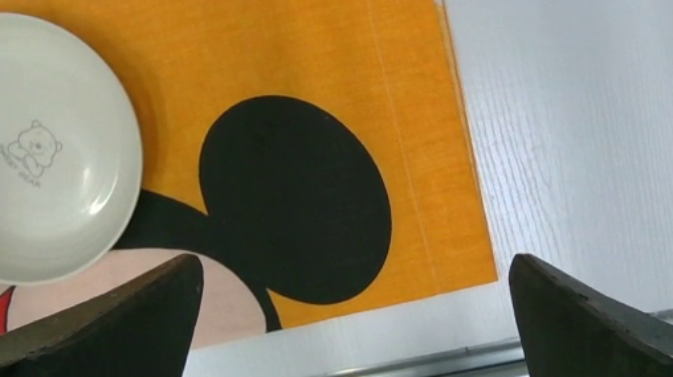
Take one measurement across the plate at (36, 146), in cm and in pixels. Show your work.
Physical size ≈ 19.4 cm
Edge pixels: (42, 20), (42, 282)
Size in pixels = 282 − 20 = 262 px
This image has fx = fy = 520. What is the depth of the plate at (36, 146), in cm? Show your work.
Depth = focal length × physical size ÷ size in pixels = 520 × 19.4 ÷ 262 = 38.5 cm
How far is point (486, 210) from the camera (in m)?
0.386
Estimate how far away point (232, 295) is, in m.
0.403
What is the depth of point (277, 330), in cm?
40.4
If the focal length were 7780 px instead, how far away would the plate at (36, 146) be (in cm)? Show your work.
Depth = focal length × physical size ÷ size in pixels = 7780 × 19.4 ÷ 262 = 576.1 cm
